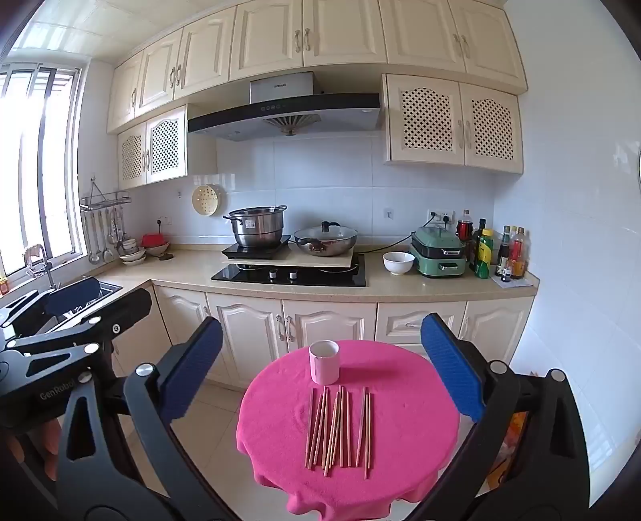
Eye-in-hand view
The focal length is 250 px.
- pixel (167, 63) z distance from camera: 93.2 centimeters.
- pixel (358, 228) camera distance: 148.6 centimeters.
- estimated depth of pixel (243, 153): 146.6 centimeters.
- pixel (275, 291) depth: 102.7 centimeters.
